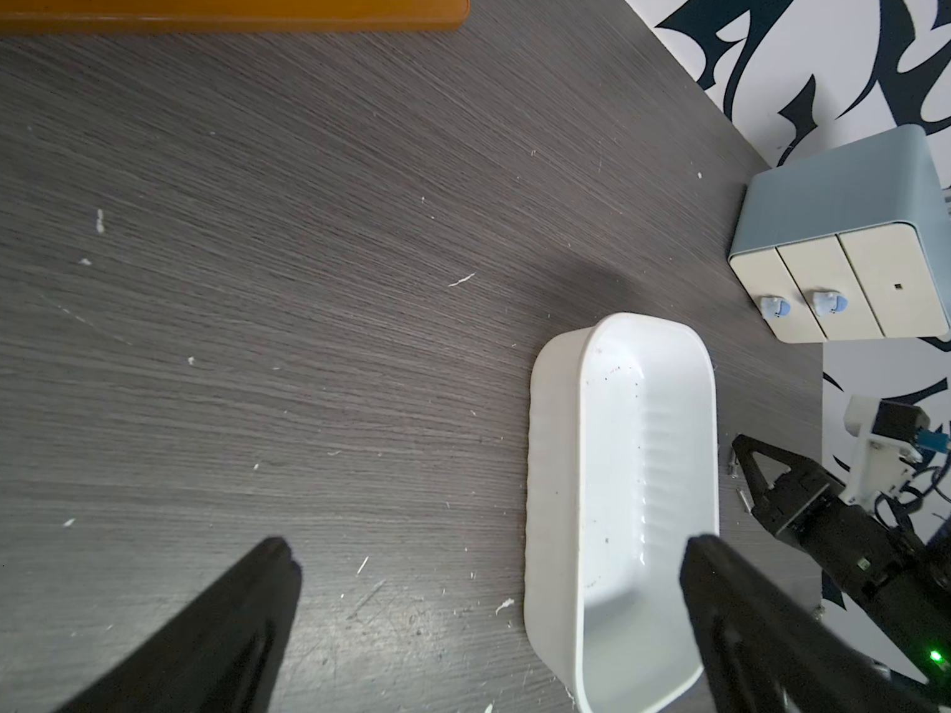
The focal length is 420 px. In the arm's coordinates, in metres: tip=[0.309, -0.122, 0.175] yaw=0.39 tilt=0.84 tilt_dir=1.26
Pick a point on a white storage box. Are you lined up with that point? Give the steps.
White storage box: pixel (623, 387)
Where the gripper would land if lowered vertically: (304, 466)
Error right in the picture ≈ 0.265 m
Error up in the picture ≈ 0.040 m
Picture right, in the arm's axes = (cos(yaw), sin(yaw)) = (cos(0.39), sin(0.39)) = (0.925, 0.380)
Picture up, in the arm's axes = (-sin(yaw), cos(yaw)) = (-0.380, 0.925)
Move = error right × picture right + error up × picture up = 0.265 × (0.925, 0.380) + 0.040 × (-0.380, 0.925) = (0.230, 0.138) m
Goal = tip + move = (0.309, -0.122) + (0.230, 0.138) = (0.539, 0.016) m
Distance to move = √(0.230² + 0.138²) = 0.268 m
Lined up (within 0.02 m)? 0.268 ≥ 0.02, so no
